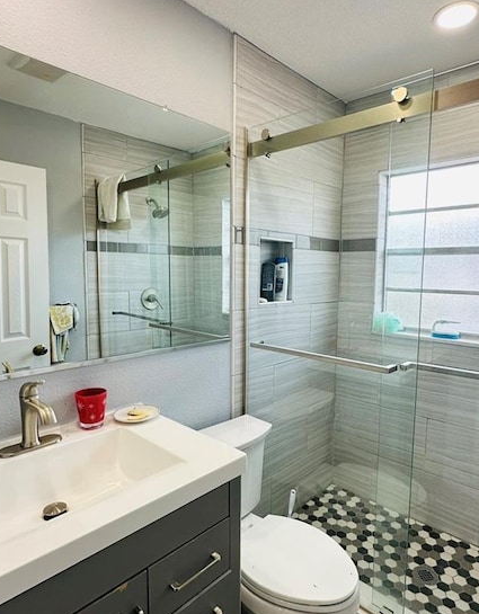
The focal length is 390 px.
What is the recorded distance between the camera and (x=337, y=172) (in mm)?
2162

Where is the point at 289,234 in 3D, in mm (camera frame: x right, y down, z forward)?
(271, -382, 2069)

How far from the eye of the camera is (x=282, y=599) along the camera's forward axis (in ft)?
4.02

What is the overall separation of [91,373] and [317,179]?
1.52m

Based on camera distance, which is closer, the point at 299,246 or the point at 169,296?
the point at 169,296

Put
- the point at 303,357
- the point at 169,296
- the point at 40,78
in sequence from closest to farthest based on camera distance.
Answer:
the point at 40,78 → the point at 169,296 → the point at 303,357

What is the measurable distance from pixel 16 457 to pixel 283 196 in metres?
1.57

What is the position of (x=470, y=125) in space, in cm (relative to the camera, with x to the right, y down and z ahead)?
(116, -91, 187)

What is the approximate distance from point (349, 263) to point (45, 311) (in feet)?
5.18

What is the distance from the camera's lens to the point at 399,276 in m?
1.81

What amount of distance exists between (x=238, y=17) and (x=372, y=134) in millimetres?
752

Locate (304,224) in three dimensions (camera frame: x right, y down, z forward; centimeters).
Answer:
(37, -46, 215)

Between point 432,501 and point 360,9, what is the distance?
237cm

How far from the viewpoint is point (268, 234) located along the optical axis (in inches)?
77.4

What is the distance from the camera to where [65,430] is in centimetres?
131

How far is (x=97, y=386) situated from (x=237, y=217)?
928 mm

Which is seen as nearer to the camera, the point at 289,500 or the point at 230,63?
the point at 230,63

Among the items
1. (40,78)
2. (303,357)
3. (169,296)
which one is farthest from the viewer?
(303,357)

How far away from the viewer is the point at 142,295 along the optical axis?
1.53m

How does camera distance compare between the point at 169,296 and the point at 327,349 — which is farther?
the point at 327,349

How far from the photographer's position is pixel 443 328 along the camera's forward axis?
2071 millimetres

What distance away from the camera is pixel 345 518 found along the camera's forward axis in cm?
208

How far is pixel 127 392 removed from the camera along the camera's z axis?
149 centimetres
